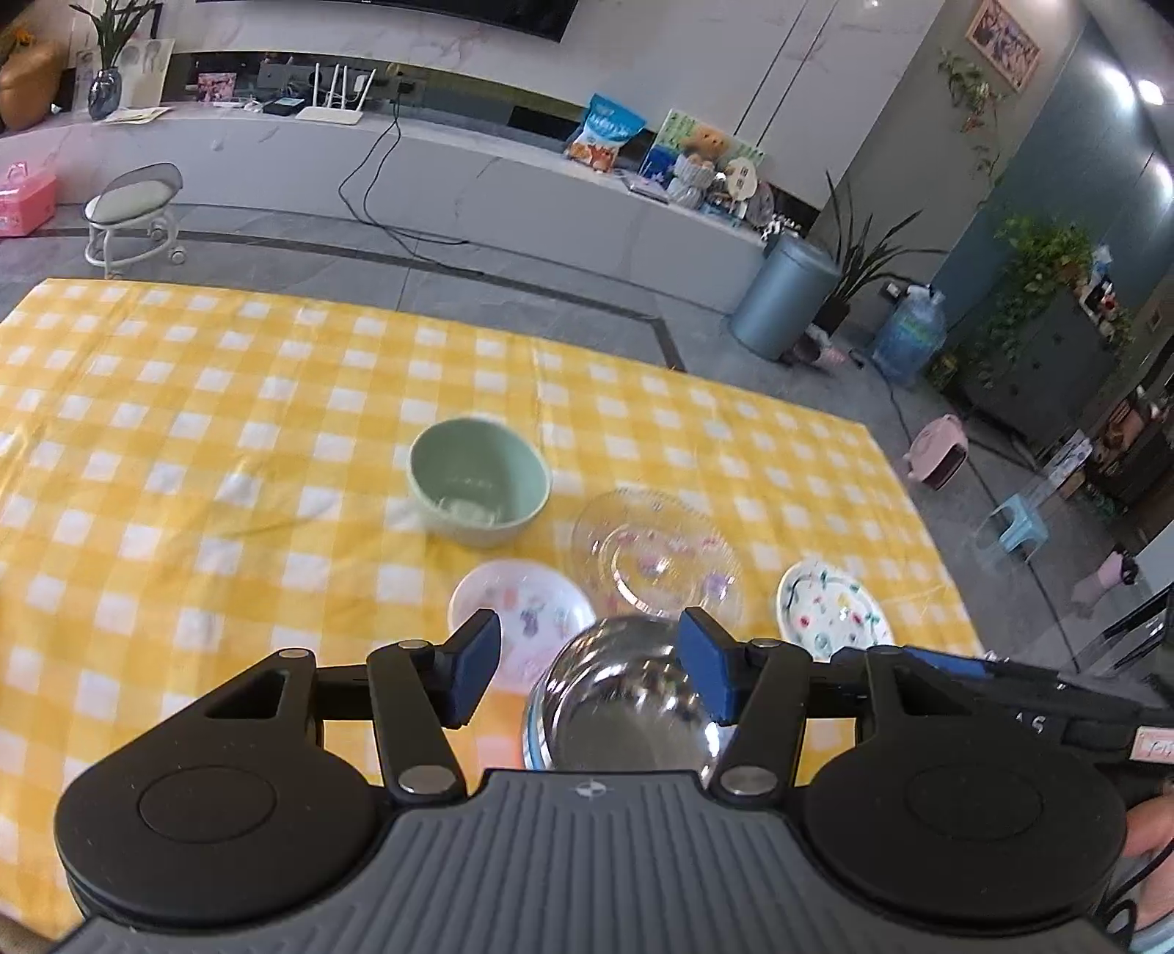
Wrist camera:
At the same distance, could all of the grey bin at <792, 282> be captured in a frame sized to just contain the green bowl at <478, 481>? Answer: no
If a label said the green bowl at <478, 481> is shorter than the grey bin at <792, 282>, would the label be inaccurate? Answer: no
If the photo were rotated a quarter turn clockwise, would the white painted plate at <825, 610> end up nearer the top or bottom? Answer: bottom
